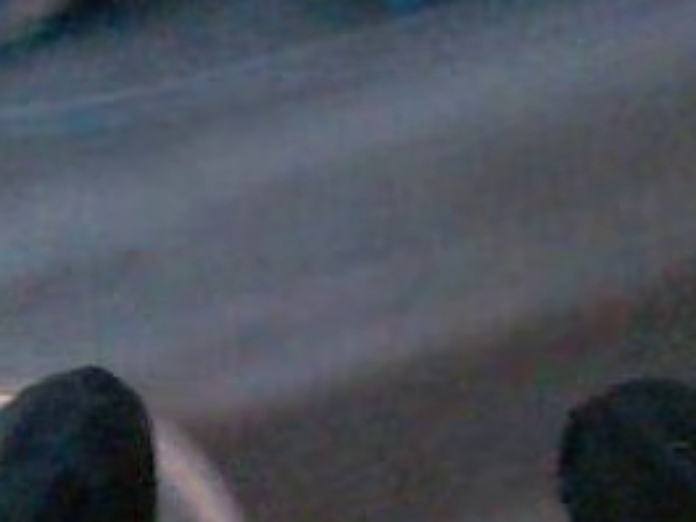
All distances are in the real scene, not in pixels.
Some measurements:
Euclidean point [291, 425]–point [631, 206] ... 8.7 cm
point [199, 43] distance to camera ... 36.2 cm
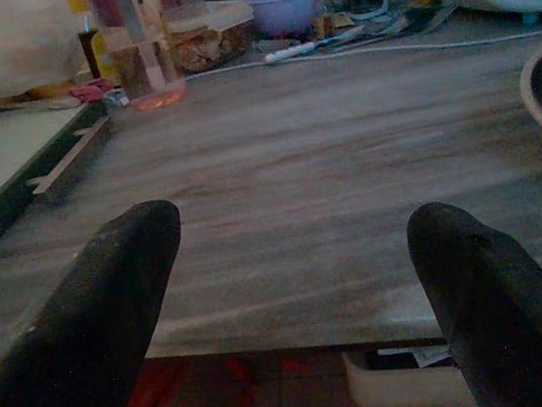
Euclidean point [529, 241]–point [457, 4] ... 43.1 cm
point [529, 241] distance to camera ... 18.2 cm
